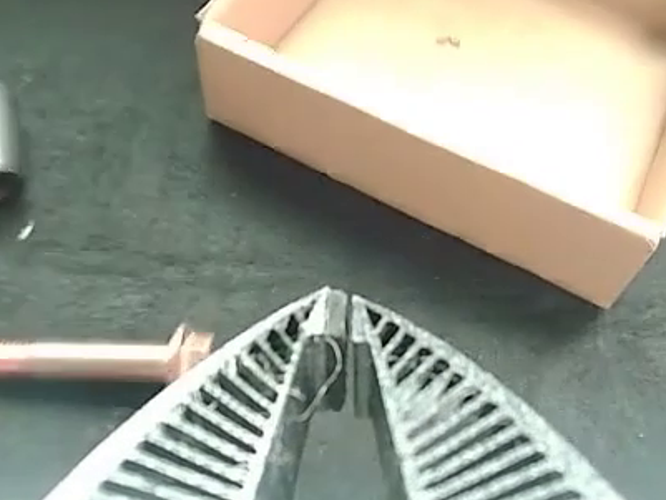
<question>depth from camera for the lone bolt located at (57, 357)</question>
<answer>215 mm, roughly.</answer>
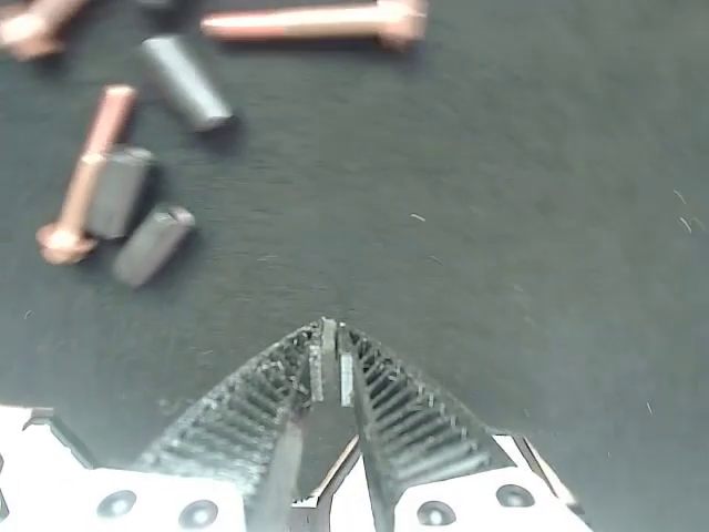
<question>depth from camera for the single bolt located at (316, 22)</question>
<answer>183 mm, roughly.</answer>
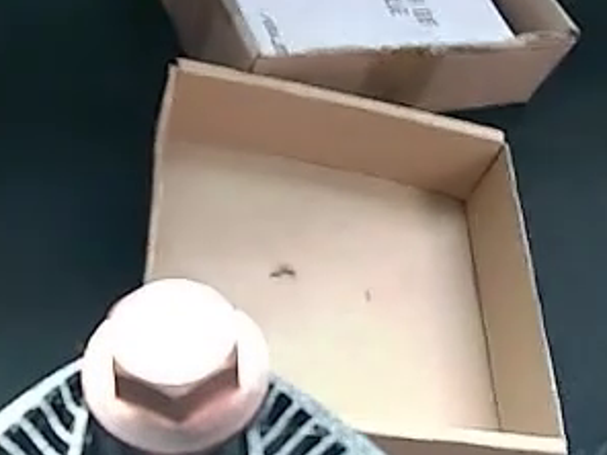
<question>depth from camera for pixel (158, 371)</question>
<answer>104 mm, roughly.</answer>
